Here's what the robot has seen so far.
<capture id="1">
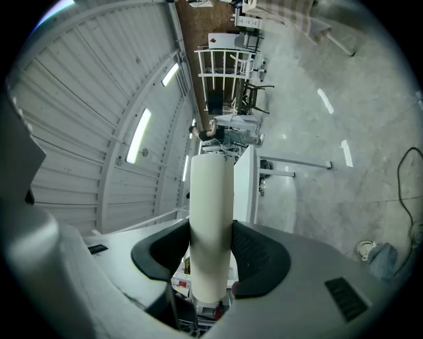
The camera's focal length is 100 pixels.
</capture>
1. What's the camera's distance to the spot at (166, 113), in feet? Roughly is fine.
approximately 10 ft
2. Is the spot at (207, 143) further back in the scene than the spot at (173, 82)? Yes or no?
no
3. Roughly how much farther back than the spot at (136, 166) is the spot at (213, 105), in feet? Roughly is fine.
approximately 6 ft
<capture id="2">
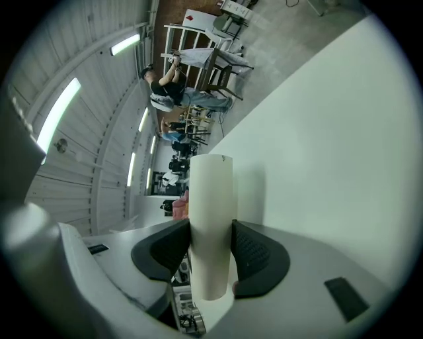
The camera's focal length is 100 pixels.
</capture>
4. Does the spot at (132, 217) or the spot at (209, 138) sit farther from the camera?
the spot at (132, 217)
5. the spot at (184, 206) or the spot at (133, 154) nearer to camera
the spot at (184, 206)
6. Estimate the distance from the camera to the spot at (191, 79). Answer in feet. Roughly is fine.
approximately 10 ft
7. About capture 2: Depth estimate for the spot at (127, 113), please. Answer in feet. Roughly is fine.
approximately 9 ft
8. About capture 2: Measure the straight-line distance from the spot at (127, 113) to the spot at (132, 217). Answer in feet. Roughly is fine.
approximately 14 ft
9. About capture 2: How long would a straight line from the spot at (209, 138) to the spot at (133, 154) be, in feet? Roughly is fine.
approximately 9 ft
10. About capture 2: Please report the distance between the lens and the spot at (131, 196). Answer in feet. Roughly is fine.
approximately 12 ft
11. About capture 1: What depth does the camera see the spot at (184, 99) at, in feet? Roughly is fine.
approximately 12 ft
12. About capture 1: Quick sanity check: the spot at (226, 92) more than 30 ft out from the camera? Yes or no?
no
